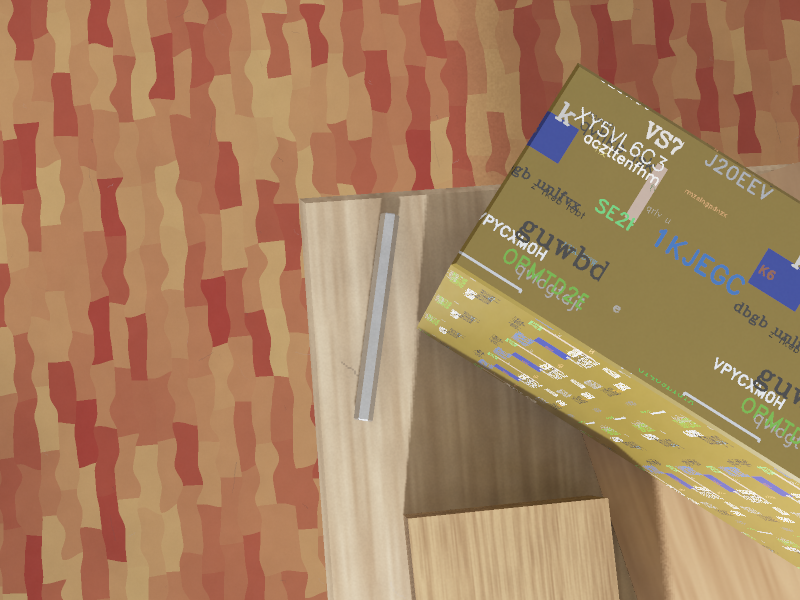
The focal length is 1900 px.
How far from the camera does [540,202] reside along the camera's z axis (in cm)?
42.6

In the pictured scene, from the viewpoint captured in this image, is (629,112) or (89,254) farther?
(89,254)

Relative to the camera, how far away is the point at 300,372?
4.672 ft

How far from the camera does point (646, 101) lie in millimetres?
1449

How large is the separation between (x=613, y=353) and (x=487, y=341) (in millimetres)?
112

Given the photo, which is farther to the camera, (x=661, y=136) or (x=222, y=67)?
(x=222, y=67)

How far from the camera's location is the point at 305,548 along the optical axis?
141.3cm

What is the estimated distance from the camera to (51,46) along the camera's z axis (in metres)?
1.439

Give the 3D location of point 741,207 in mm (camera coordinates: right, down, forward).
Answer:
(77, -21, 428)

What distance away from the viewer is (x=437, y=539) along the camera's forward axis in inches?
22.83

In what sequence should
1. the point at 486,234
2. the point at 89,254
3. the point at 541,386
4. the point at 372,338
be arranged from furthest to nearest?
the point at 89,254 → the point at 372,338 → the point at 541,386 → the point at 486,234

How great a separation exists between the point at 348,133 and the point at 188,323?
18.8 cm

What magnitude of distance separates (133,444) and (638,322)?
102.8cm

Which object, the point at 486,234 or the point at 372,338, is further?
the point at 372,338

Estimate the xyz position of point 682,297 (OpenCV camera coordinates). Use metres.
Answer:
(0.063, -0.001, 0.426)

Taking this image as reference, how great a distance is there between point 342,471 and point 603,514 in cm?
9.3

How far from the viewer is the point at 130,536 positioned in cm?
141.0

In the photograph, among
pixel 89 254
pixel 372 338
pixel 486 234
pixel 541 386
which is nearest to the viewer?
pixel 486 234

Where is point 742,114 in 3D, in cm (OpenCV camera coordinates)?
(26.2, -14.2, 145.1)

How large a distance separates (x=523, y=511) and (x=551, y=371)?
86mm

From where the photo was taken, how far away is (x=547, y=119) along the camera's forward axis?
16.85 inches

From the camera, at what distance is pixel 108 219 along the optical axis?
143.0 centimetres

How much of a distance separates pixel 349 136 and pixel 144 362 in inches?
9.07
